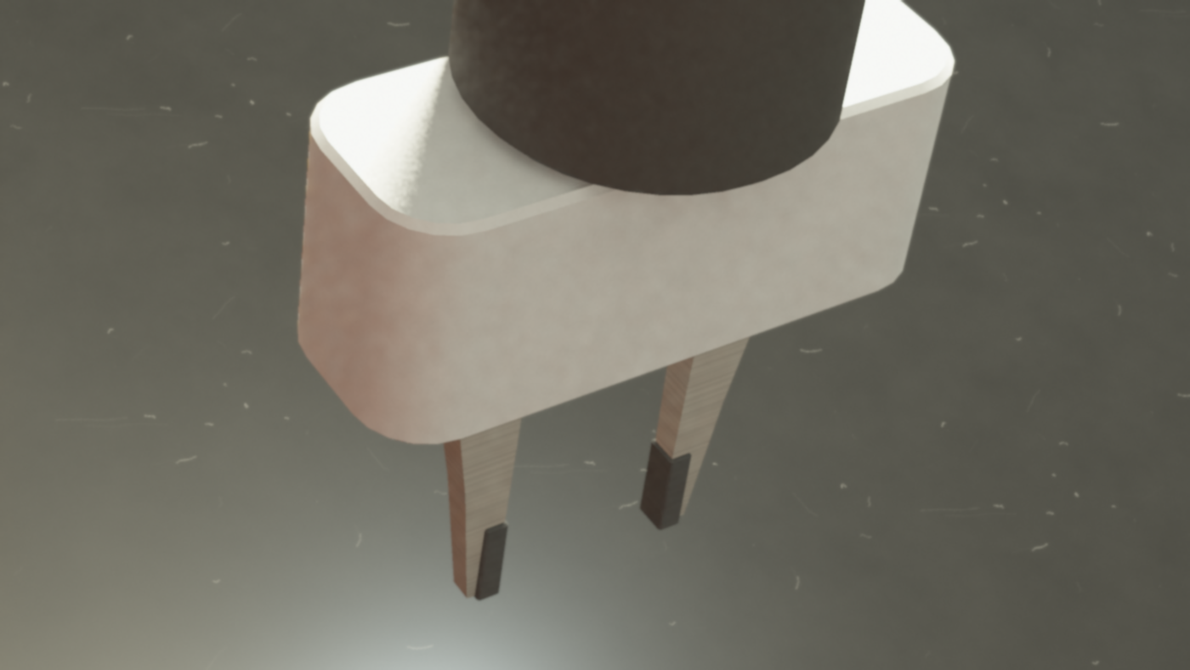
Q: which of pixel <80, 492> and pixel <242, 13> does the camera see from farther away
Answer in JSON.
A: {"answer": "pixel <242, 13>"}
Q: which of pixel <262, 111> and pixel <325, 587> does the camera see from farther away
Answer in JSON.
A: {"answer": "pixel <262, 111>"}
Q: More than 1.1 meters between the camera and pixel <959, 368>? Answer in JSON.
A: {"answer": true}
Q: Could you estimate how far pixel <655, 377> is from the camera, in m? Answer in JSON.
A: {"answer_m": 1.77}
